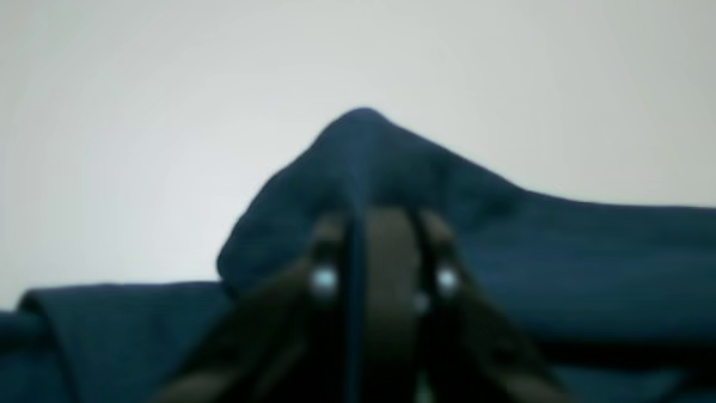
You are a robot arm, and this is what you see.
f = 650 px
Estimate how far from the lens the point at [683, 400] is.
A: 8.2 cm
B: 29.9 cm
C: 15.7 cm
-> C
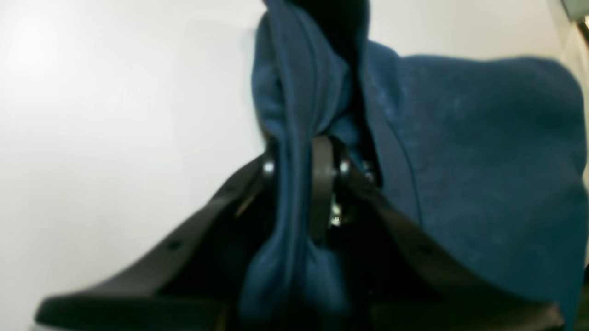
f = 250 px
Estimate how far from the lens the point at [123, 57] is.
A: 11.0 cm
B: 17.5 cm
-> A
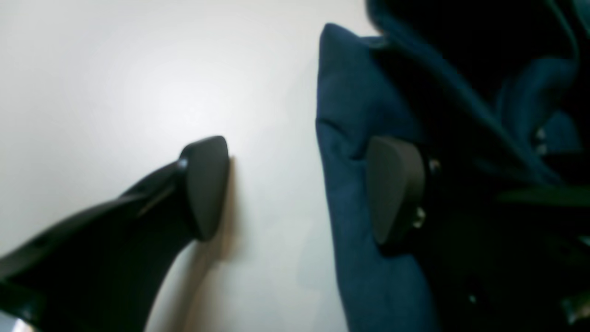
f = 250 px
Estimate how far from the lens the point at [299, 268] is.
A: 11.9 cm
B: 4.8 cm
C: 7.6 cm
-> A
